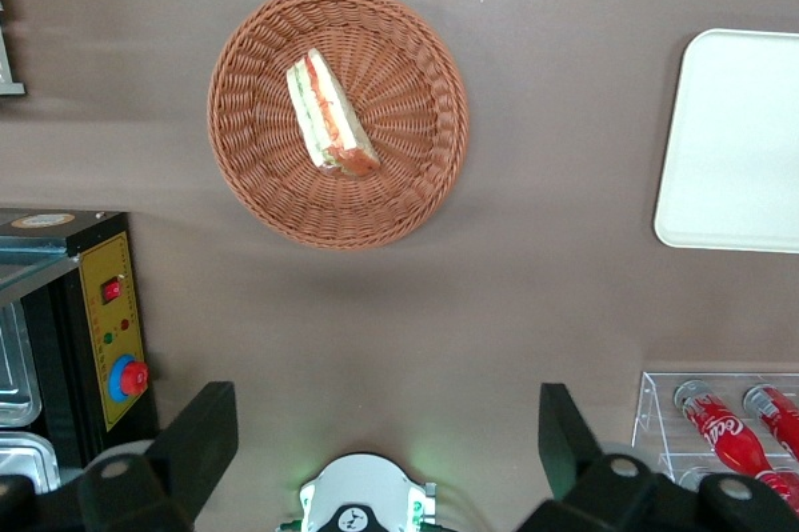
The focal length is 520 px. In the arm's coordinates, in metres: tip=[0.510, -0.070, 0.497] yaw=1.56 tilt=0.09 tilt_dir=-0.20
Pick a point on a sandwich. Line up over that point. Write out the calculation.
Sandwich: at (336, 139)
Spot straight below the gripper: (424, 170)
Error right in the image ≈ -0.085 m
Error up in the image ≈ 0.048 m
Image right, in the arm's axes = (cos(yaw), sin(yaw)) = (cos(1.56), sin(1.56)) = (0.011, 1.000)
Image up, in the arm's axes = (-sin(yaw), cos(yaw)) = (-1.000, 0.011)
Move = error right × image right + error up × image up = -0.085 × (0.011, 1.000) + 0.048 × (-1.000, 0.011) = (-0.049, -0.084) m
Target = tip + move = (0.510, -0.070) + (-0.049, -0.084) = (0.461, -0.154) m
Length of the move = √((-0.049)² + (-0.084)²) = 0.097 m
Already lined up (within 0.02 m)? 0.097 ≥ 0.02, so no
